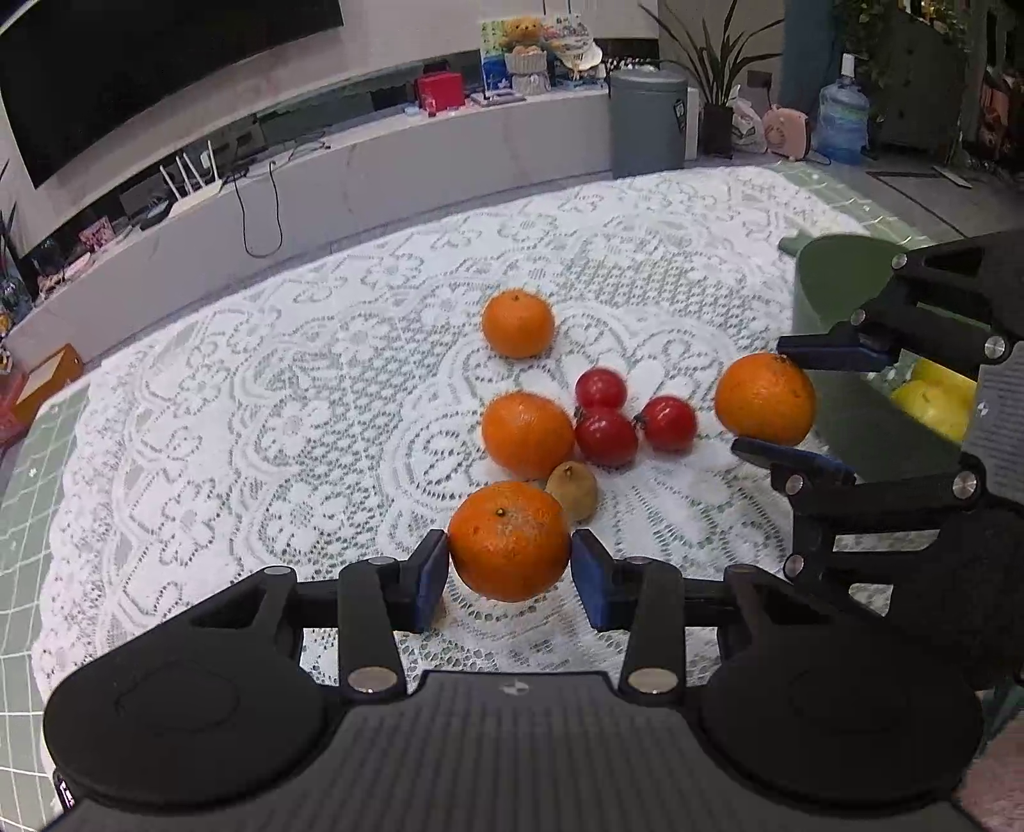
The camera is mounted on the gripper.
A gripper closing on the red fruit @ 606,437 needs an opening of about 1.2 in.
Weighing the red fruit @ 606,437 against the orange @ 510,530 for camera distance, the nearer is the orange.
